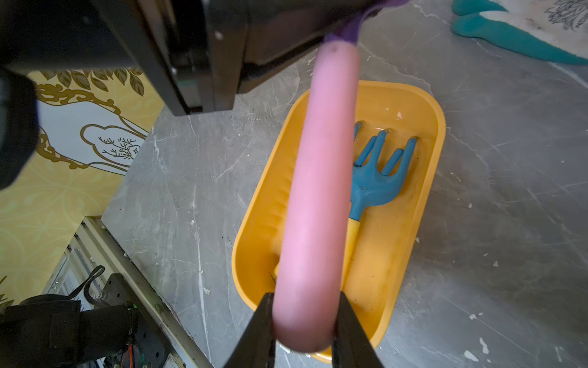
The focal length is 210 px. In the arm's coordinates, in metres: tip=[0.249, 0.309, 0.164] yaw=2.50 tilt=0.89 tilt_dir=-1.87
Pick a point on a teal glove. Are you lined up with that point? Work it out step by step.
Teal glove: pixel (542, 28)
Where the gripper would land if lowered vertically: (356, 283)
Offset right in the picture ≈ 0.217 m
Offset up in the picture ≈ 0.239 m
Picture right, in the arm's axes = (cos(yaw), sin(yaw)) = (cos(2.50), sin(2.50)) = (-0.801, 0.598)
Picture up, in the arm's axes = (-sin(yaw), cos(yaw)) = (-0.598, -0.801)
Move = offset right · picture right + offset up · picture up = 0.217 · (-0.801, 0.598) + 0.239 · (-0.598, -0.801) = (-0.317, -0.062) m
Target = tip + move = (0.249, 0.309) + (-0.317, -0.062) = (-0.068, 0.247) m
Distance to move = √((-0.317)² + (-0.062)²) = 0.323 m
Lined up (within 0.02 m)? 0.323 ≥ 0.02, so no
